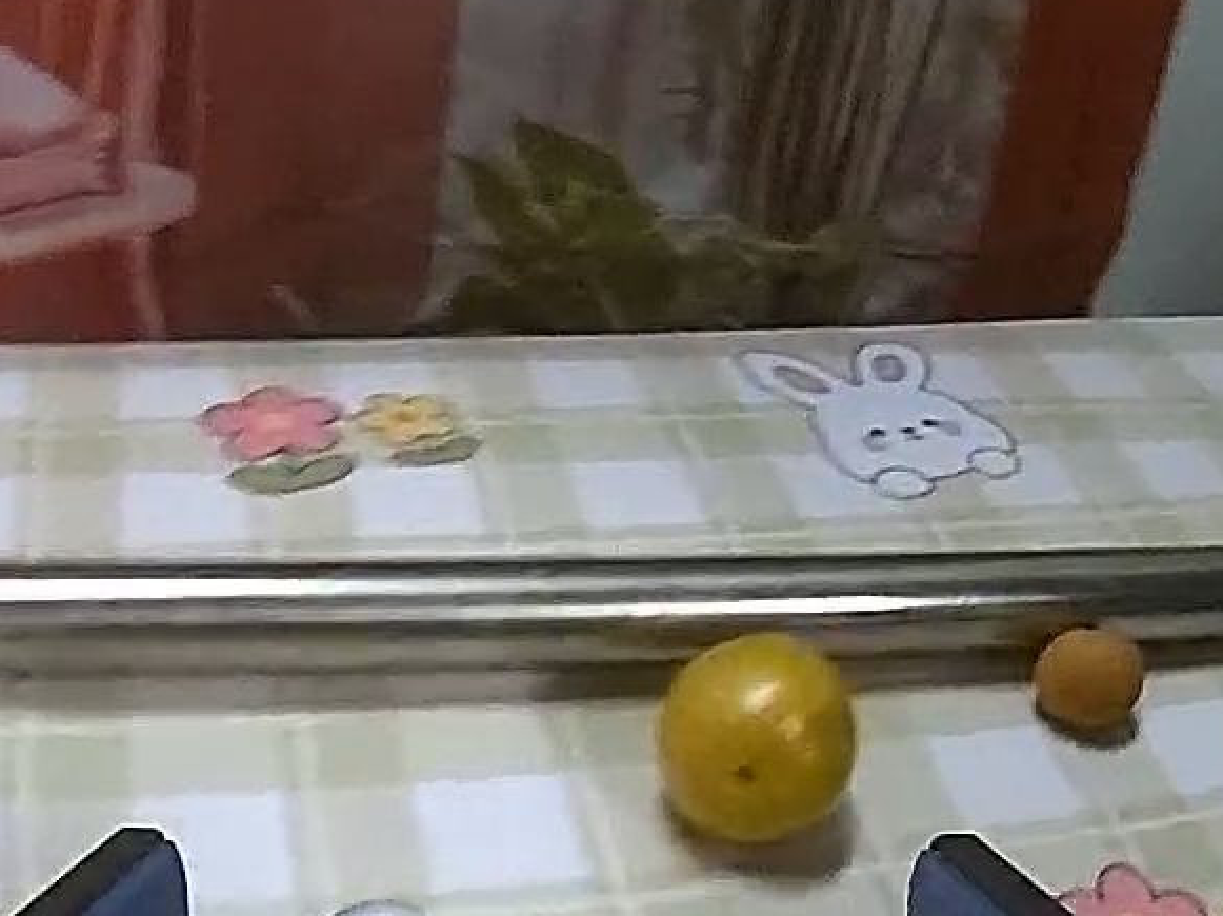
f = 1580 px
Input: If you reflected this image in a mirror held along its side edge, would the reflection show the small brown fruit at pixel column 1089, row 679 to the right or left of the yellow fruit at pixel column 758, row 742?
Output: Left.
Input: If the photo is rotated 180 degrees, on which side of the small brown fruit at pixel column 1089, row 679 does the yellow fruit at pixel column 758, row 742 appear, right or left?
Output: Right.
